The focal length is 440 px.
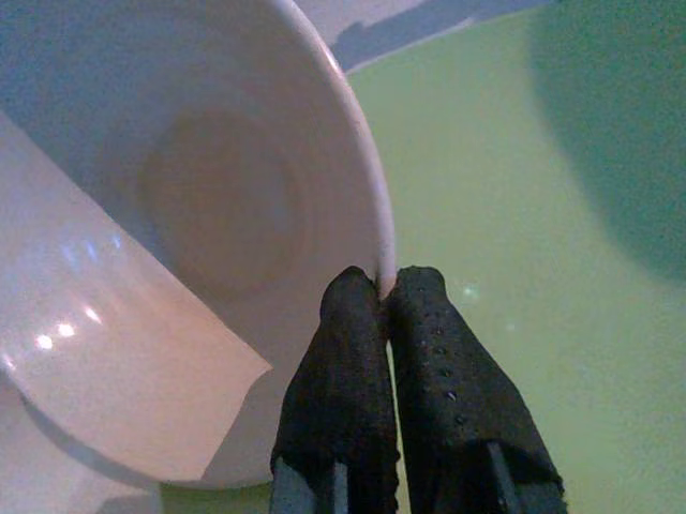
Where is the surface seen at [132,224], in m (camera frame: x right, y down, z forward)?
(-0.076, -0.013, 0.155)

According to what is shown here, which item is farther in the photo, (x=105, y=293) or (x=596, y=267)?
(x=105, y=293)

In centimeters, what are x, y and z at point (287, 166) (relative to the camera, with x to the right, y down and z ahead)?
(-1.6, -2.7, 12.6)

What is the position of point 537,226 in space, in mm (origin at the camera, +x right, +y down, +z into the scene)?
(62, -11, 139)

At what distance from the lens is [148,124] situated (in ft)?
0.45

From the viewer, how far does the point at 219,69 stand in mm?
114

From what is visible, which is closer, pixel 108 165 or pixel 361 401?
pixel 361 401

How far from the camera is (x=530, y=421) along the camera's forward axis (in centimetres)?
6.1

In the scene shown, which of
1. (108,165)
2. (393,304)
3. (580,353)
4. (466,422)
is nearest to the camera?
(466,422)

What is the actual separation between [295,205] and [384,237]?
51mm

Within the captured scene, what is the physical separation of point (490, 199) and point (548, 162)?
2.2 centimetres

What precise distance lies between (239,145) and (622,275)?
0.12 metres

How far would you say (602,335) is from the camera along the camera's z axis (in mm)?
116

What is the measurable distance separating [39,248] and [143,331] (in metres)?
0.04

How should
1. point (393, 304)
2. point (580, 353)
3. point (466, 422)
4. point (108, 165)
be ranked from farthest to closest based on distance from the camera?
point (108, 165) → point (580, 353) → point (393, 304) → point (466, 422)

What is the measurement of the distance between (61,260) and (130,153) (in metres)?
0.04

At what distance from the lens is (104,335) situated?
15.3cm

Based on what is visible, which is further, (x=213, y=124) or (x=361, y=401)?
(x=213, y=124)

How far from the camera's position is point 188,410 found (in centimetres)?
14.6

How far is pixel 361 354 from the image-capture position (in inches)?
2.68

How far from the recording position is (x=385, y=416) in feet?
0.20

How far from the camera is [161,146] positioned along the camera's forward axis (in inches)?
5.58

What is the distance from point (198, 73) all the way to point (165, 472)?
0.12 m
